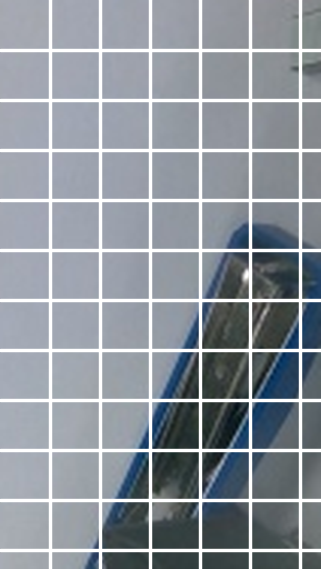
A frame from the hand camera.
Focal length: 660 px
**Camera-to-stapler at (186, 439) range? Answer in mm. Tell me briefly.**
About 158 mm.

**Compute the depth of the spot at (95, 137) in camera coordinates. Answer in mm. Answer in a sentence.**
It's 225 mm away.

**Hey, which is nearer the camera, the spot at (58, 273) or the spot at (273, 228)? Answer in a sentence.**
The nearer one is the spot at (273, 228).

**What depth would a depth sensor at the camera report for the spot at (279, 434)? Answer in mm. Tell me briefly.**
180 mm or so.

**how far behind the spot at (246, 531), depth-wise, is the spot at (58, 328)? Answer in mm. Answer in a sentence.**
The spot at (58, 328) is 153 mm farther back.

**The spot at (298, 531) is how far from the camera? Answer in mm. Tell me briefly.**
Close to 176 mm.

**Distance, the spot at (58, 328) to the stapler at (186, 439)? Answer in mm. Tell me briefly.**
Around 96 mm.

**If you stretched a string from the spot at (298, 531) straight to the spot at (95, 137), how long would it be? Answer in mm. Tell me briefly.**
138 mm or so.

